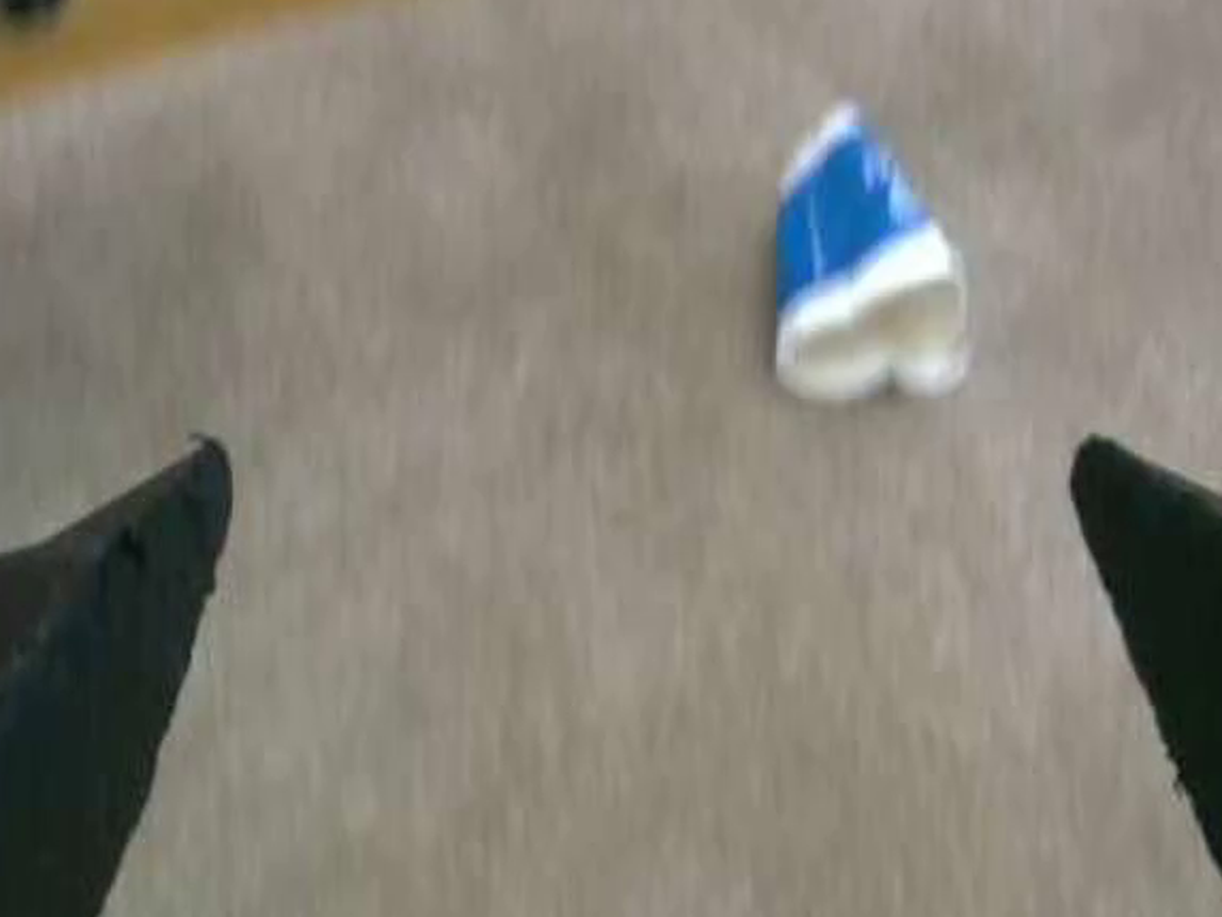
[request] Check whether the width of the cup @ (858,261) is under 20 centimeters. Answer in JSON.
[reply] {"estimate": true}
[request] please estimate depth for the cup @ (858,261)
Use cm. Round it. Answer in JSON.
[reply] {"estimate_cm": 52}
